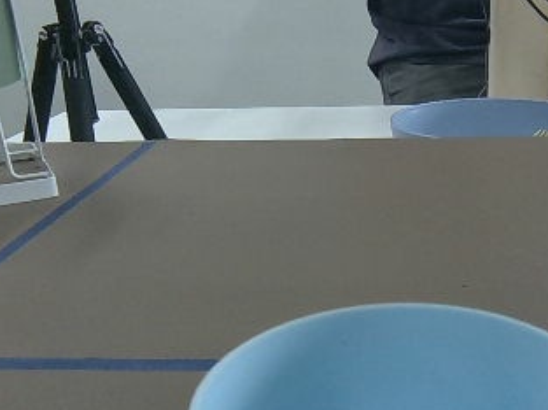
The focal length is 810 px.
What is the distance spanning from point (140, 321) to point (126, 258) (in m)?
0.087

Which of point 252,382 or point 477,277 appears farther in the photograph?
point 477,277

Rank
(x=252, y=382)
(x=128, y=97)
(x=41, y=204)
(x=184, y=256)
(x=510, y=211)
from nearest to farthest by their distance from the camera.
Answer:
1. (x=252, y=382)
2. (x=184, y=256)
3. (x=510, y=211)
4. (x=41, y=204)
5. (x=128, y=97)

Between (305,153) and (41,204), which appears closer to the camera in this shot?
(41,204)

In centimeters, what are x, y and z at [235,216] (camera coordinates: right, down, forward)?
(-2.4, 0.8, 52.8)

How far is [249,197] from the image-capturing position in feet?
1.849

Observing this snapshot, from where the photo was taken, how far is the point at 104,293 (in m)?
0.423

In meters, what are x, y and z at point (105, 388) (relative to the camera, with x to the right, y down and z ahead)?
(-0.067, 0.073, 0.328)

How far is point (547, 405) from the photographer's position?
0.160 metres

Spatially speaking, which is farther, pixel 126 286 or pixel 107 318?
pixel 126 286

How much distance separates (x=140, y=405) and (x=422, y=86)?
134.6cm

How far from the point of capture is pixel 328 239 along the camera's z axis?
18.77 inches

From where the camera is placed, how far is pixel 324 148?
68.5 centimetres

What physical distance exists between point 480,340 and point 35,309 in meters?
0.289

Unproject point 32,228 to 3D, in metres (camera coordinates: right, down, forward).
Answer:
(-0.150, 0.016, 0.530)

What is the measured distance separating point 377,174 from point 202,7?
206.6 cm

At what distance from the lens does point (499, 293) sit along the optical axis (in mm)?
386

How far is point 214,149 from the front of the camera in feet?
2.295

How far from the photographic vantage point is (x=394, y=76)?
1641 millimetres

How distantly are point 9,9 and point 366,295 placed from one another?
1.191ft

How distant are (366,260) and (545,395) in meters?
0.279

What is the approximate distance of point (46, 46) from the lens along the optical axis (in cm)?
89.5

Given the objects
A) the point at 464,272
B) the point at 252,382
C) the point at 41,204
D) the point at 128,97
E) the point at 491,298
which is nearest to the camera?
the point at 252,382
